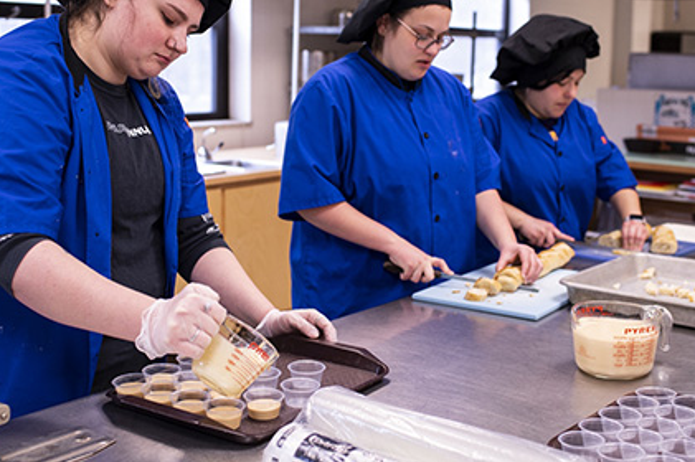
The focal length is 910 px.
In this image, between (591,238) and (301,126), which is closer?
(301,126)

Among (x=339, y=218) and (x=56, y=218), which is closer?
(x=56, y=218)

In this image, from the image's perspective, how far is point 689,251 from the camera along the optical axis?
280 cm

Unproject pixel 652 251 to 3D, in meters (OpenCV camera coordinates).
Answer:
(0.94, 0.06, 2.79)

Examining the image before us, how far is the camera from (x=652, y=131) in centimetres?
569

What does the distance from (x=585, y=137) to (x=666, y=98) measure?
8.76 ft

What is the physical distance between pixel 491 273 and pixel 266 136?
3673 mm

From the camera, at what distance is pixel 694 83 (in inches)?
227

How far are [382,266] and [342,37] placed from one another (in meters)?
0.66

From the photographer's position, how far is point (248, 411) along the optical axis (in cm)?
143

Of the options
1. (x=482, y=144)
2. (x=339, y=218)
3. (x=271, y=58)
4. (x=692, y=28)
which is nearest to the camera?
(x=339, y=218)

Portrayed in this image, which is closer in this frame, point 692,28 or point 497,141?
point 497,141

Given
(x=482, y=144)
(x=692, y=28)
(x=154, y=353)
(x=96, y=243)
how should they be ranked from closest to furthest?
(x=154, y=353) < (x=96, y=243) < (x=482, y=144) < (x=692, y=28)

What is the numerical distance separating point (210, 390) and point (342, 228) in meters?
0.99

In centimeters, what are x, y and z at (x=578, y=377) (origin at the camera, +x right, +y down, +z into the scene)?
(44, 27, 172)

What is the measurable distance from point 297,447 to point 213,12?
1.03 meters

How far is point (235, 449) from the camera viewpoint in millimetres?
1342

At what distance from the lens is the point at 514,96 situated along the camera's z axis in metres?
3.15

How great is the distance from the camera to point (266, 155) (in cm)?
543

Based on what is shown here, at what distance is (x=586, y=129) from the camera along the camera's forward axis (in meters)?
3.33

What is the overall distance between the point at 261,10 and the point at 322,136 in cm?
360

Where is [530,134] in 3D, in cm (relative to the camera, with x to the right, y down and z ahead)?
(63, -33, 311)

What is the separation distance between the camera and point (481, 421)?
1474mm
